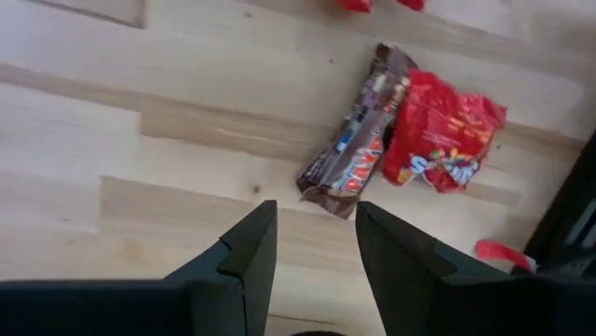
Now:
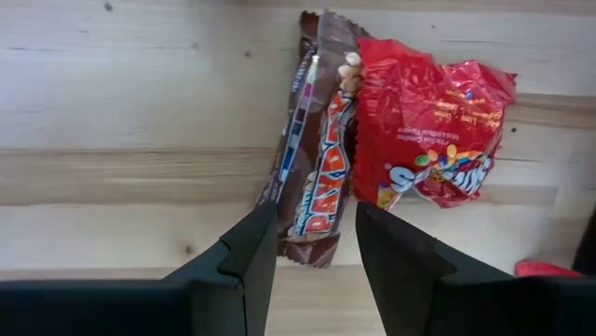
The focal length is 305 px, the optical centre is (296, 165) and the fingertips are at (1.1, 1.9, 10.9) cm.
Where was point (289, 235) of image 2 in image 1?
[332, 187]
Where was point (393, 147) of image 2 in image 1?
[418, 142]
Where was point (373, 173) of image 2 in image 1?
[400, 157]
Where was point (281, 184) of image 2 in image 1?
[339, 152]
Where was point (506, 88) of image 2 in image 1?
[498, 116]
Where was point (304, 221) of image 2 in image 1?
[345, 180]
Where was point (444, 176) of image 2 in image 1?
[445, 168]
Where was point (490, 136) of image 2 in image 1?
[481, 147]
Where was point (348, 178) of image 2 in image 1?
[380, 158]
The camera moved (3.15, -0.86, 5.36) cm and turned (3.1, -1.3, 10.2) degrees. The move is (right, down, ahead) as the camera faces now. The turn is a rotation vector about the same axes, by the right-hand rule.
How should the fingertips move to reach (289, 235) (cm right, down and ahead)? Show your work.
In image 1: (332, 187)
Lens distortion: small
With the camera's turn undone = (332, 187) rotated by (-3.1, 1.3, -10.2) degrees = (344, 196)
Parallax in x = 344 - 289 = 55 px
Pixels from centre = 344 - 296 = 48 px
Depth = (focal length * move right - pixels from centre * move ahead) / parallax = (305 * 3.15 - 48 * 5.36) / 55 = (960.75 - 257.28) / 55 = 703.47 / 55 = 12.8 cm
Right of the camera = (x - centre x) * depth / focal length = (289 - 296) * 12.8 / 305 = -0.3 cm
Down from the camera = (y - centre y) * depth / focal length = (235 - 165) * 12.8 / 305 = 2.9 cm
From the fingertips = (right, down, depth) - fingertips = (-0.3, 2.9, 12.8) - (1.1, 1.9, 10.9) = (-1.4, 1.0, 1.9) cm
Is that point where the fingertips would close? maybe
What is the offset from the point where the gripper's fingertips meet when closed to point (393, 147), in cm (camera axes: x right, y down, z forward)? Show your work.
In image 1: (418, 142)
Lens distortion: small
With the camera's turn undone = (418, 142) rotated by (-3.1, 1.3, -10.2) degrees = (421, 136)
Parallax in x = 421 - 393 = 28 px
Pixels from centre = 421 - 296 = 125 px
Depth = (focal length * move right - pixels from centre * move ahead) / parallax = (305 * 3.15 - 125 * 5.36) / 28 = (960.75 - 670) / 28 = 290.75 / 28 = 10.4 cm
Right of the camera = (x - centre x) * depth / focal length = (393 - 296) * 10.4 / 305 = 3.3 cm
Down from the camera = (y - centre y) * depth / focal length = (147 - 165) * 10.4 / 305 = -0.6 cm
From the fingertips = (right, down, depth) - fingertips = (3.3, -0.6, 10.4) - (1.1, 1.9, 10.9) = (2.2, -2.5, -0.5) cm
Is that point where the fingertips would close? no
